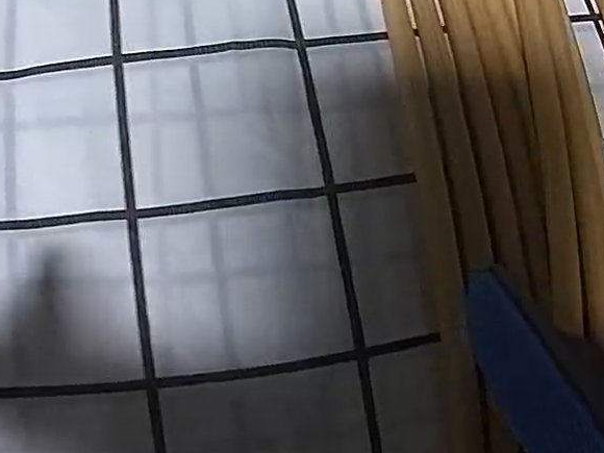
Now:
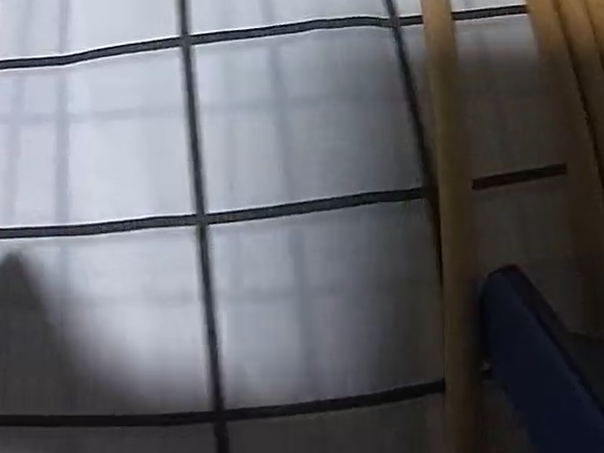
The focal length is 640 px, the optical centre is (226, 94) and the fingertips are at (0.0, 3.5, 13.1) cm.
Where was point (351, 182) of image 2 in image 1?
[261, 182]
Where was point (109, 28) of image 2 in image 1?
[52, 47]
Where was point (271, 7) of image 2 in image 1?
[193, 30]
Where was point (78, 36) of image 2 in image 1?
[24, 54]
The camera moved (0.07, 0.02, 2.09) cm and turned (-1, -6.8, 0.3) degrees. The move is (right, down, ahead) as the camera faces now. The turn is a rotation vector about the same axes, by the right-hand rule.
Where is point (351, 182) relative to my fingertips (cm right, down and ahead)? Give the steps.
Same point in image 1: (261, 182)
Lens distortion: too large to triangulate
Depth ~ 12.5 cm
Right of the camera = (x - centre x) * depth / focal length = (351 - 226) * 12.5 / 640 = 2.4 cm
Down from the camera = (y - centre y) * depth / focal length = (182 - 94) * 12.5 / 640 = 1.7 cm
From the fingertips = (right, down, depth) - fingertips = (2.4, 1.7, 12.5) - (0.0, 3.5, 13.1) = (2.4, -1.8, -0.6) cm
Would the fingertips close on that exact spot? no
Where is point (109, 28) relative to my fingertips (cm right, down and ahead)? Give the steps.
Same point in image 1: (52, 47)
Lens distortion: too large to triangulate
Depth ~ 14.3 cm
Right of the camera = (x - centre x) * depth / focal length = (109 - 226) * 14.3 / 640 = -2.6 cm
Down from the camera = (y - centre y) * depth / focal length = (28 - 94) * 14.3 / 640 = -1.5 cm
From the fingertips = (right, down, depth) - fingertips = (-2.6, -1.5, 14.3) - (0.0, 3.5, 13.1) = (-2.6, -5.0, 1.2) cm
Would the fingertips close on that exact spot? no
